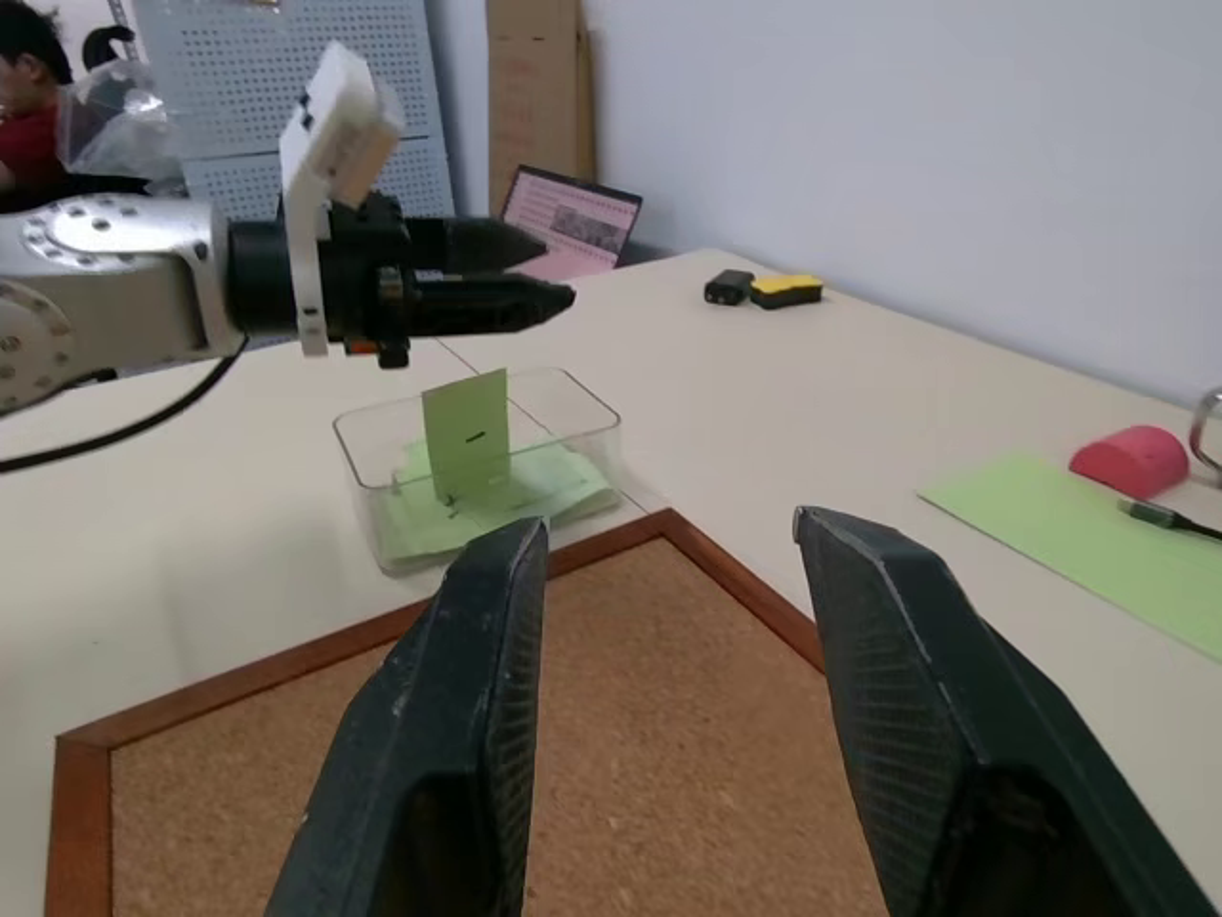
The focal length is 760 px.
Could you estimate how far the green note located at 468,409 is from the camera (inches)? 16.6 in.
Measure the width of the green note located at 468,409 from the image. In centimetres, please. 4.7 cm.
